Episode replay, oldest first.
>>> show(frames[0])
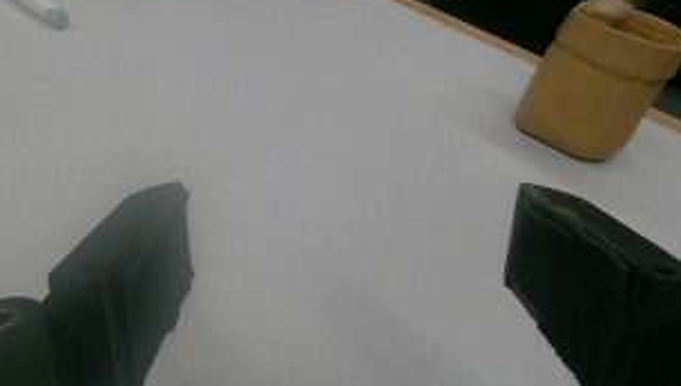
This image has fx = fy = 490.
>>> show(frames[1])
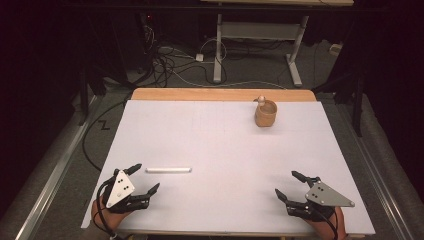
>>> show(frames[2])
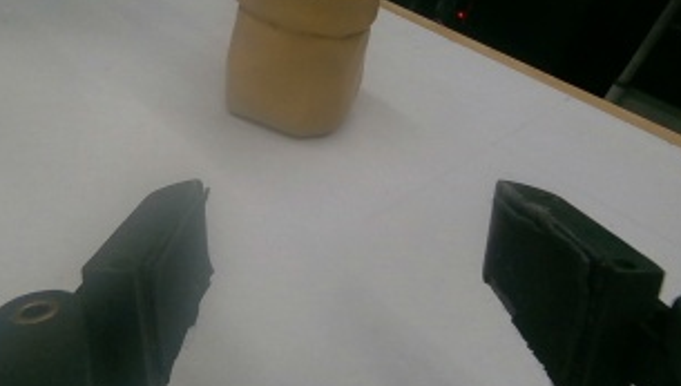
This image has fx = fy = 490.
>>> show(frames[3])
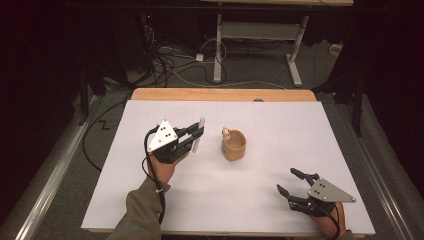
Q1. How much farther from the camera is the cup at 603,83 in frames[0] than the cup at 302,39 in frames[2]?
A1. 2.4 inches

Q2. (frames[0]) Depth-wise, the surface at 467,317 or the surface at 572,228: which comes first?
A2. the surface at 572,228

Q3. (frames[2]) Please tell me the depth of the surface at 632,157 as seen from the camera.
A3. 13.5 inches

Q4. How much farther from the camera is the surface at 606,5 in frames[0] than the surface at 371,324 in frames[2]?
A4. 5.4 inches

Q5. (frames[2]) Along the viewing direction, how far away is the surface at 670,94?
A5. 57.0 inches

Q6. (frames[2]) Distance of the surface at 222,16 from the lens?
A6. 15.0 inches

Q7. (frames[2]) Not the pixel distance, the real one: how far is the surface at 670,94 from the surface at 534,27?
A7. 17.4 inches

